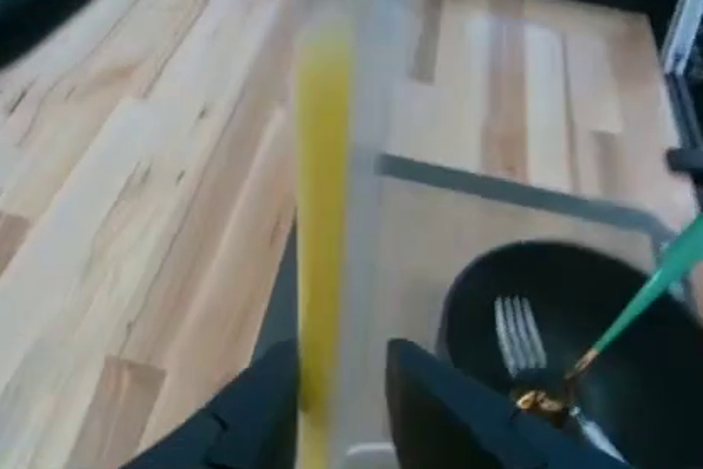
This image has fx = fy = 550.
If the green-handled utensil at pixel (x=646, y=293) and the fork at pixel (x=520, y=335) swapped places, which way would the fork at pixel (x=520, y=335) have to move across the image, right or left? Right
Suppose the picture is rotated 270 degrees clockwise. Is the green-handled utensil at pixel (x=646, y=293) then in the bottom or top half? Top
